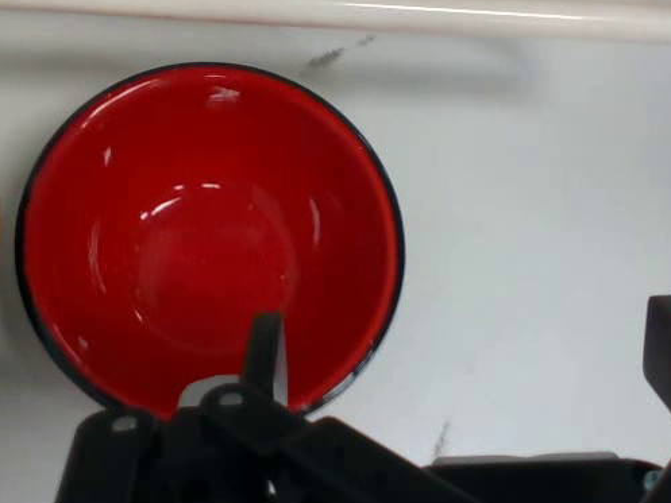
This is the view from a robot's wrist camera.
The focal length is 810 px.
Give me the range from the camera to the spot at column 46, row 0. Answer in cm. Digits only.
27.9
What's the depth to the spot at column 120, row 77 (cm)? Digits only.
38.5
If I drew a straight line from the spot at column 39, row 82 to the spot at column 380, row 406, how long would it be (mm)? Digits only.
216
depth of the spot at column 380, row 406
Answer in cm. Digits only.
37.1
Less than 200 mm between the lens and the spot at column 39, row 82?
No
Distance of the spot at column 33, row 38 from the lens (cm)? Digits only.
38.1
